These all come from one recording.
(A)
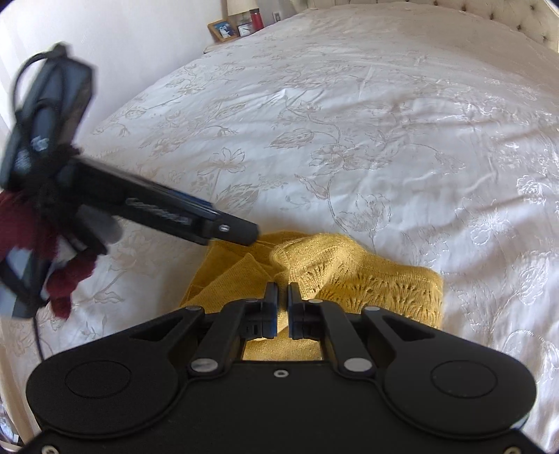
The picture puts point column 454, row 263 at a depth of 19.5 cm.
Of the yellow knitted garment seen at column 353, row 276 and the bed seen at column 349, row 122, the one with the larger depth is the bed.
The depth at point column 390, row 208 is 24.3 cm.
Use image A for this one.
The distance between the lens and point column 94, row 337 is 21.8 cm.
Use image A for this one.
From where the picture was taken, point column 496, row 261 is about 18.0 cm away.
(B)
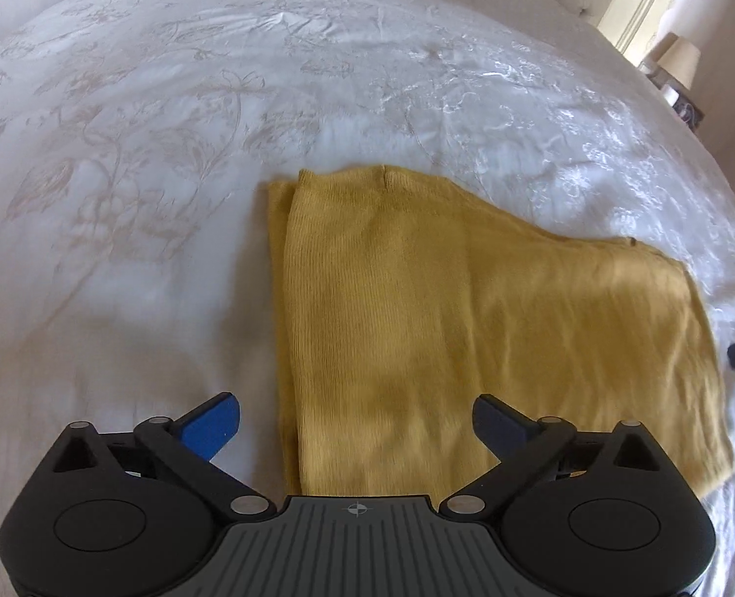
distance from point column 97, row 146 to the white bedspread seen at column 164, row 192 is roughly 8.7 cm
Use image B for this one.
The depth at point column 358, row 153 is 24.8 cm.
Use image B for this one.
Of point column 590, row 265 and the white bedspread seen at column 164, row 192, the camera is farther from point column 590, row 265.
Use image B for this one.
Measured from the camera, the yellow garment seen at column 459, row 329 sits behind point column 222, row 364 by 3.6 cm.
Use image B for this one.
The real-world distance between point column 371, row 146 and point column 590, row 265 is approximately 19.5 cm.
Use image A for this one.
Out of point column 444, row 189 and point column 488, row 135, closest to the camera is point column 444, row 189.
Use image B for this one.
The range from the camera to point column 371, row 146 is 25.5 cm.
